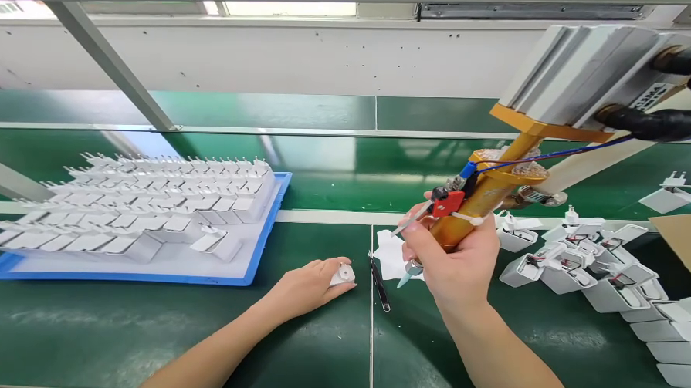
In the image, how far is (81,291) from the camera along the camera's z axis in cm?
38.3

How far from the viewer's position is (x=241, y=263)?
394 millimetres

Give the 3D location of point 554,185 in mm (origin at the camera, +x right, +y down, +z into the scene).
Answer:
(119, -6, 135)

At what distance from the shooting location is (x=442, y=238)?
0.595 ft

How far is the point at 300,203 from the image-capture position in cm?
57.6

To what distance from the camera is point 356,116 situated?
91.6 centimetres

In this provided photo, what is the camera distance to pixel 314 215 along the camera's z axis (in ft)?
1.68

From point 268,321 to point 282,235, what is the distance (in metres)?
0.23

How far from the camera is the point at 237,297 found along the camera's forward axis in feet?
1.30

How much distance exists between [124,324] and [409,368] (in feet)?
1.44

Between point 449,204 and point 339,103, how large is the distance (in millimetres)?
966

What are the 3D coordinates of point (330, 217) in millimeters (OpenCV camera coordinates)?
(-31, 65, 500)

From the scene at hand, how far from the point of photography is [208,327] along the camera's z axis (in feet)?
1.15

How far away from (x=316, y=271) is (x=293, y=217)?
201 mm

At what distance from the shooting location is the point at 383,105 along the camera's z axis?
96.3 centimetres

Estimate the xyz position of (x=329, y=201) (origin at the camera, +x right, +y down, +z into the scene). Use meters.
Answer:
(-0.037, 0.023, 0.562)
